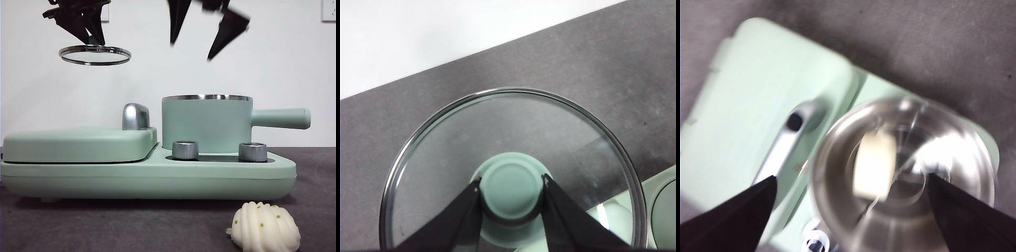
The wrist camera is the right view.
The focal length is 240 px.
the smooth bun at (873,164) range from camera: 211 millimetres
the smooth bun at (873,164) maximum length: 72 millimetres
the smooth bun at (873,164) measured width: 37 millimetres
